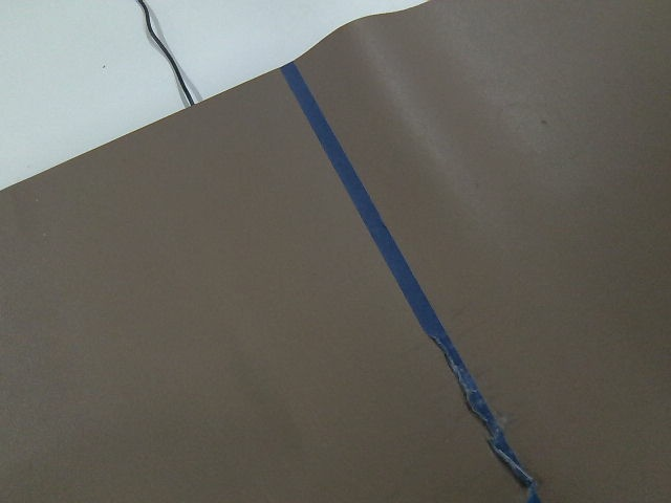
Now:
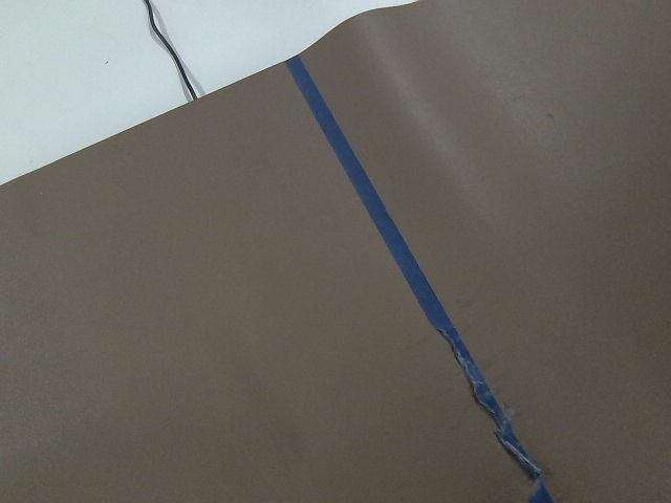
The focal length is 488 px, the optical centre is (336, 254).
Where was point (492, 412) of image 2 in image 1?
[484, 420]
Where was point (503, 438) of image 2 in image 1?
[496, 446]
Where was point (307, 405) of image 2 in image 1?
[301, 412]
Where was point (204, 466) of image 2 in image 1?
[198, 474]
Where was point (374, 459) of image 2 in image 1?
[367, 467]
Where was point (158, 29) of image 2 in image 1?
[155, 34]
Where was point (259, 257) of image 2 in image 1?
[253, 264]
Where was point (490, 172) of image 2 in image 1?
[483, 179]
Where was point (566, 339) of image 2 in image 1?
[559, 346]
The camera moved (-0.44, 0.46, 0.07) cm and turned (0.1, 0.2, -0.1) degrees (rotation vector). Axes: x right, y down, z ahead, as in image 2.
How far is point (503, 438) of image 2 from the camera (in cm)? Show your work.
Match in image 1: (496, 446)
Lens distortion: small
Corrected for the turn = (496, 446) rotated by (-0.1, -0.2, 0.1) degrees = (494, 447)
Disparity in x = 494 - 503 = -9 px, too small to triangulate
Depth ≈ 24.3 cm
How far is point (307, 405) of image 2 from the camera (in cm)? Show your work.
Match in image 1: (301, 412)
Lens distortion: small
Corrected for the turn = (301, 412) rotated by (-0.1, -0.2, 0.1) degrees = (299, 413)
Disparity in x = 299 - 307 = -8 px, too small to triangulate
Depth ≈ 25.7 cm
